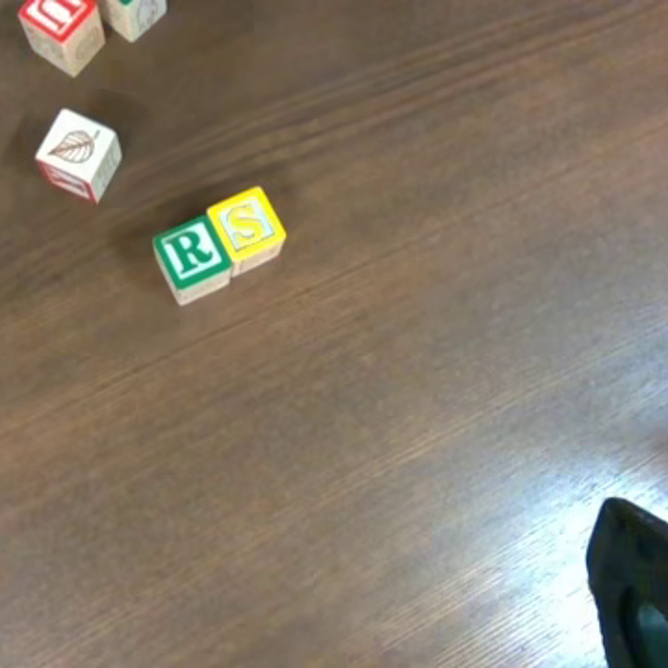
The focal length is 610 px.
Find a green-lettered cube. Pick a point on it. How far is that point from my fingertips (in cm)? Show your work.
Where the fingertips would meet: at (249, 548), depth ≈ 9.5 cm
Green-lettered cube: at (190, 251), depth ≈ 29.4 cm
Forward = object depth − fingertip depth = 29.4 − 9.5 = 19.9 cm
Right of the fingertips ≈ -3.1 cm
Down from the fingertips ≈ -7.4 cm
Total distance = √(forward² + right² + down²) = √(19.9² + (-3.1)² + (-7.4)²) = 21.5 cm
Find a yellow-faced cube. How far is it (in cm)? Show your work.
Position in the image: (247, 225)
Opposite edges: (223, 241), (277, 218)
Span in pixels = √((277 − 223)² + (241 − 218)²) = 59 px
True span ≈ 3.0 cm
Distance from the camera = focal length × true span ÷ span in pixels = 610 × 3.0 ÷ 59 = 31.0 cm
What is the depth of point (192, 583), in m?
0.296
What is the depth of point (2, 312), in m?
0.311
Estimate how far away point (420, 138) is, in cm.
34.9
